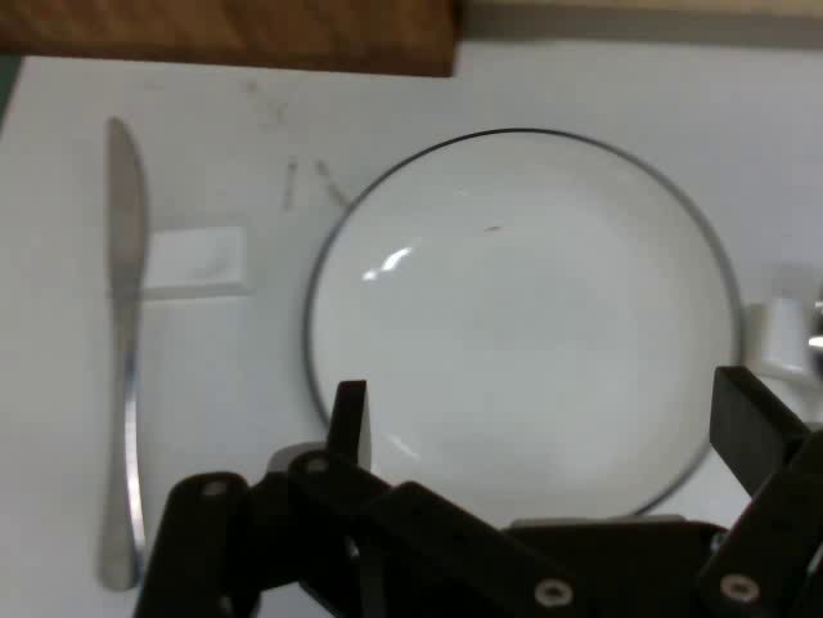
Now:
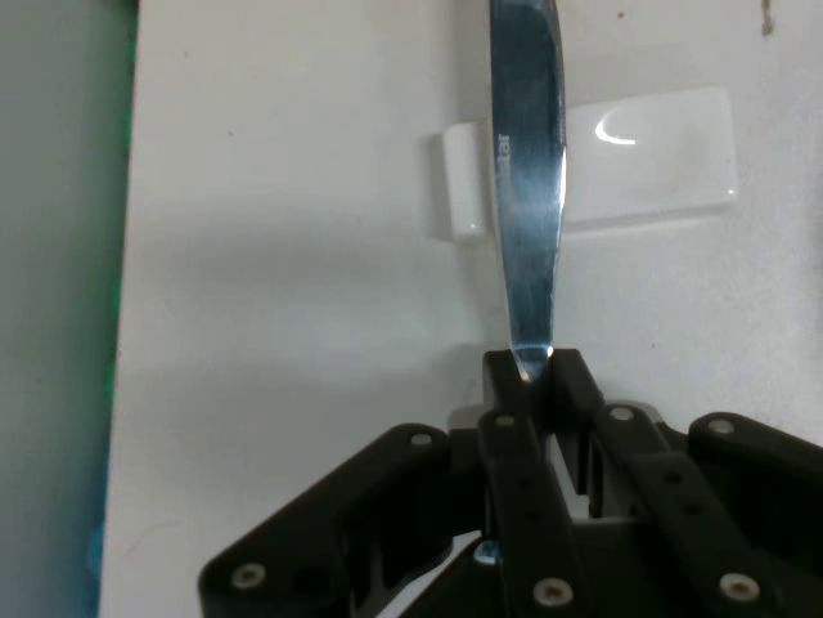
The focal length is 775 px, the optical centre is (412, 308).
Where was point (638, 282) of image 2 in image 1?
[202, 328]
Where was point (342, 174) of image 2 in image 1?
[62, 261]
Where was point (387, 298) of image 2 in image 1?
[70, 329]
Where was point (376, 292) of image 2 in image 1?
[64, 326]
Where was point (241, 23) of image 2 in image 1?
[31, 181]
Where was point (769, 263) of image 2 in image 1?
[268, 321]
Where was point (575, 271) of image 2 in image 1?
[171, 320]
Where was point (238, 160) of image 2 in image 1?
[10, 251]
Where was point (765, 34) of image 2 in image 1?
[284, 207]
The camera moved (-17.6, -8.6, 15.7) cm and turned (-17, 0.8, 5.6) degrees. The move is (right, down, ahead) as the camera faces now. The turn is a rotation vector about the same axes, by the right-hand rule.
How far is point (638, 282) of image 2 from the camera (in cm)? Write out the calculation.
Same point in image 1: (202, 328)
Lens distortion: small
Corrected for the turn = (202, 328) rotated by (17, -0.8, -5.6) degrees = (175, 115)
Disparity in x = 175 - 638 = -463 px
Pixels from centre = 175 - 412 = -237 px
Depth = (focal length · move right - pixels from centre · move ahead) / disparity = (775 · (-17.6) - (-237) · 15.7) / (-463) = (-13640 - (-3720.9)) / (-463) = -9919.1 / (-463) = 21.4 cm
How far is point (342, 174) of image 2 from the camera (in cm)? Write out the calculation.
Same point in image 1: (62, 261)
Lens distortion: small
Corrected for the turn = (62, 261) rotated by (17, -0.8, -5.6) degrees = (13, 57)
Disparity in x = 13 - 342 = -329 px
Pixels from centre = 13 - 412 = -399 px
Depth = (focal length · move right - pixels from centre · move ahead) / disparity = (775 · (-17.6) - (-399) · 15.7) / (-329) = (-13640 - (-6264.3)) / (-329) = -7375.7 / (-329) = 22.4 cm
